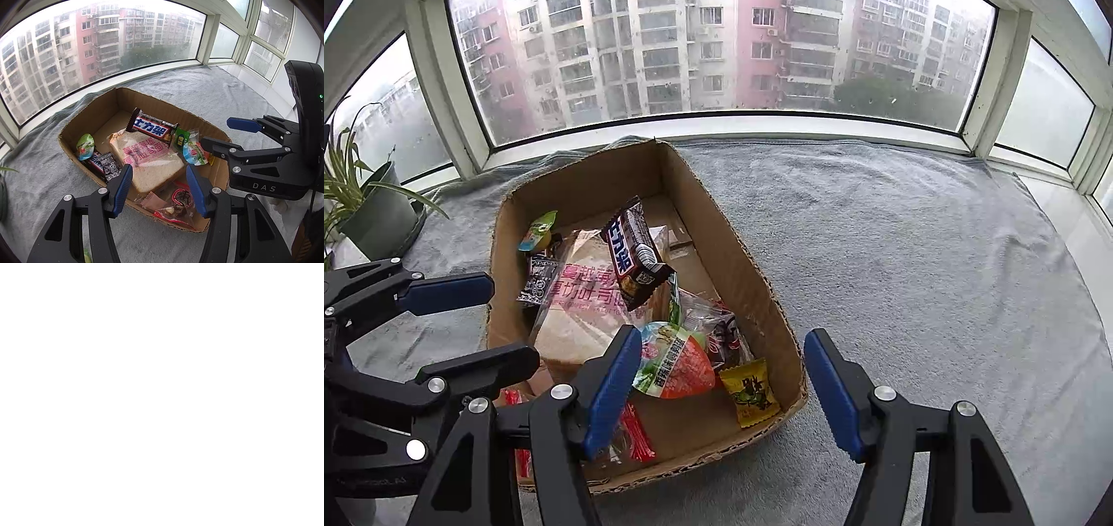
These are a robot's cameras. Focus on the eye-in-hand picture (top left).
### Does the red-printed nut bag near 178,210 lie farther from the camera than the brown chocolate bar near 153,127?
No

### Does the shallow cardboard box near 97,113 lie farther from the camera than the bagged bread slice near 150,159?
Yes

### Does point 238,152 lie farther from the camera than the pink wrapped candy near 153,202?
No

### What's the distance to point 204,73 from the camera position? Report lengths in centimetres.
Roughly 51.3cm.

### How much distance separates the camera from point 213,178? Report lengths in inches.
Looks like 7.4in.

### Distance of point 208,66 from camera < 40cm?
No

